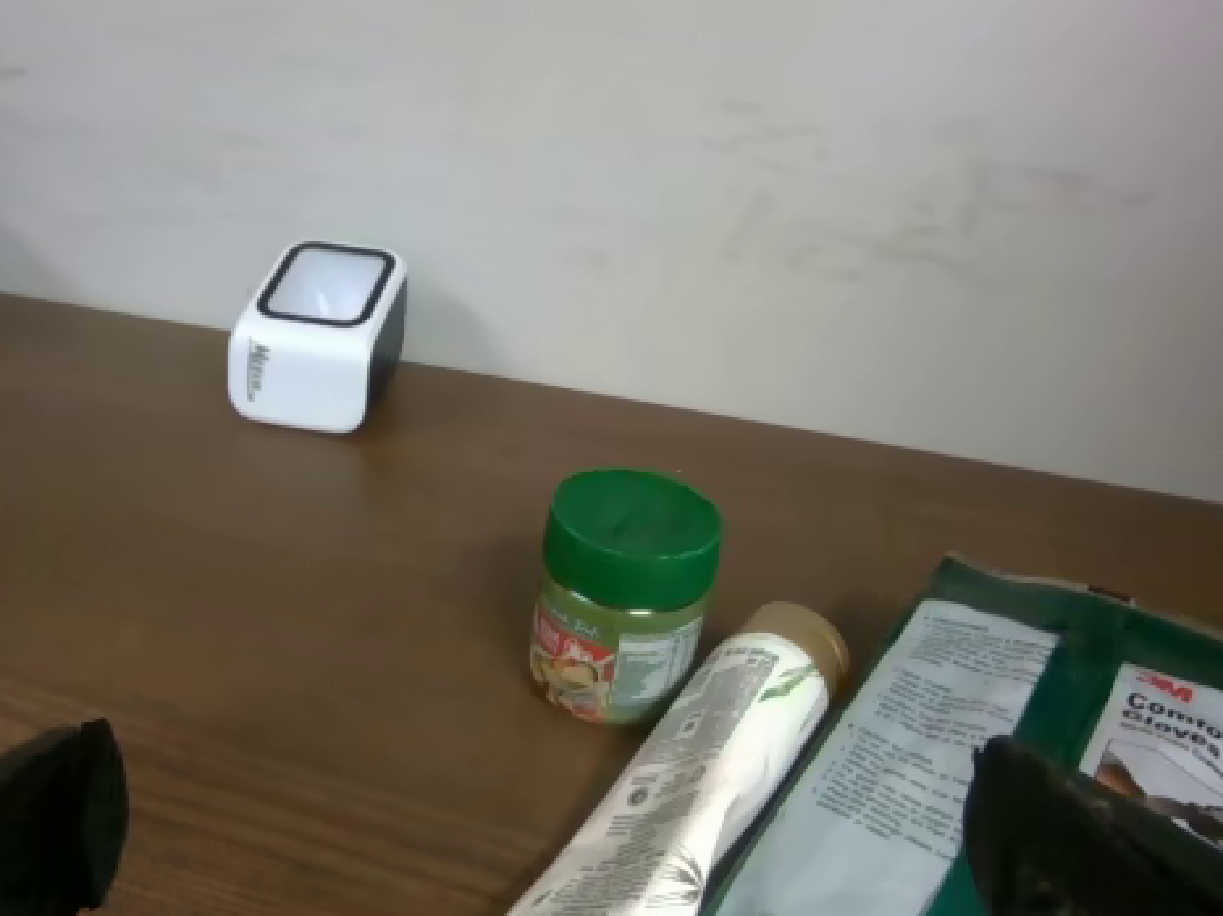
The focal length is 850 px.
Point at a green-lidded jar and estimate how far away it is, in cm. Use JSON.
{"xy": [631, 539], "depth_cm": 30.7}
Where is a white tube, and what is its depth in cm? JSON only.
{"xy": [620, 888], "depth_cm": 23.7}
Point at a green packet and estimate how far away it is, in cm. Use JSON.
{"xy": [1221, 733], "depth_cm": 26.9}
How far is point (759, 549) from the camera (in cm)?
47.0
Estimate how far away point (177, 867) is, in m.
0.269
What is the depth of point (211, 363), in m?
0.616
